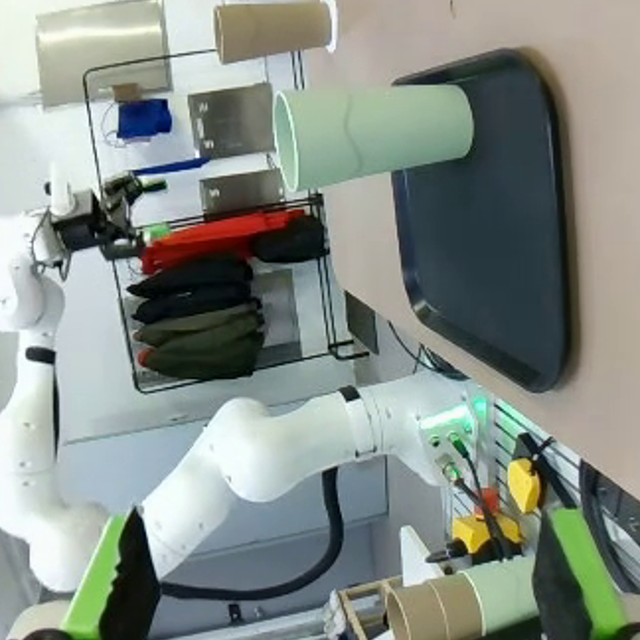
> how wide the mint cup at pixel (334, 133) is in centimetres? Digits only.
6.9
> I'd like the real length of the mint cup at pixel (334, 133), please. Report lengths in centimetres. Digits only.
17.1
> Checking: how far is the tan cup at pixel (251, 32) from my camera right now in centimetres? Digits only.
89.6
